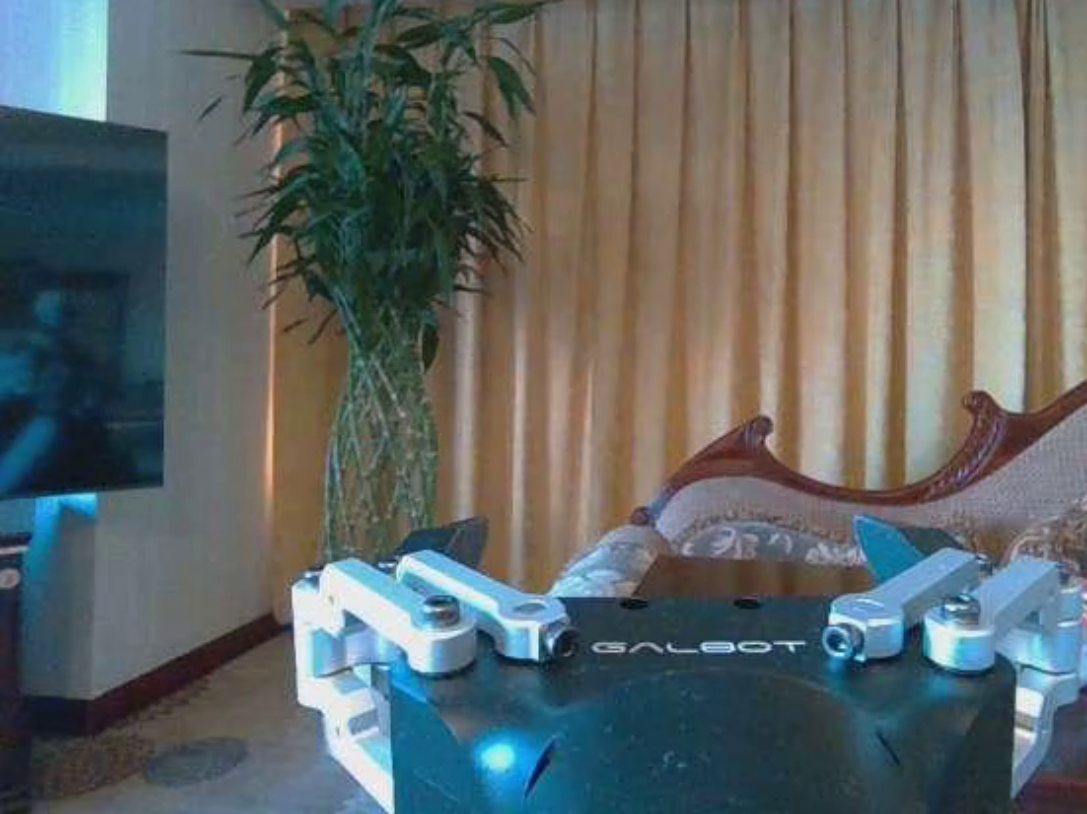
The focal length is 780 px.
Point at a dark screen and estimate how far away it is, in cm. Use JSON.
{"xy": [79, 302], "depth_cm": 194.0}
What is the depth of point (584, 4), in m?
2.770
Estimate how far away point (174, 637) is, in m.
2.434
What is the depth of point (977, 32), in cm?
252.1
